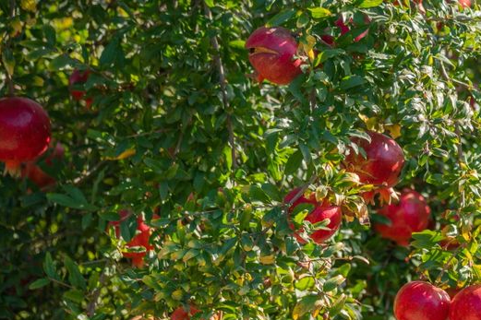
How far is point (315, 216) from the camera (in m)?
4.600
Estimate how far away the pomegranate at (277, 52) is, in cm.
460.0
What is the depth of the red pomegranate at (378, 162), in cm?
464.3
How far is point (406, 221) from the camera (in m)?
4.853
